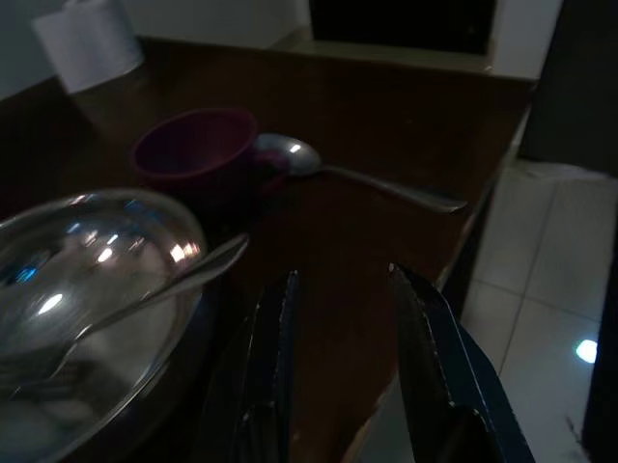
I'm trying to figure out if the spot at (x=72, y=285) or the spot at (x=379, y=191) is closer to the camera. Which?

the spot at (x=72, y=285)

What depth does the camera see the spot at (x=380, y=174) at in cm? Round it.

35 cm

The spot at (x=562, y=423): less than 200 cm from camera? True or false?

true

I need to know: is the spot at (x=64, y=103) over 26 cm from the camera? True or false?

true

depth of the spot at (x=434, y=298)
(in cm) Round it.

9 cm

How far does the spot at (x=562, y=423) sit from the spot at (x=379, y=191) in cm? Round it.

69 cm

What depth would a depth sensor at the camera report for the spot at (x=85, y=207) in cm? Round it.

26 cm

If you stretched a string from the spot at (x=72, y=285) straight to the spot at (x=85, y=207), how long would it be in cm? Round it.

5 cm

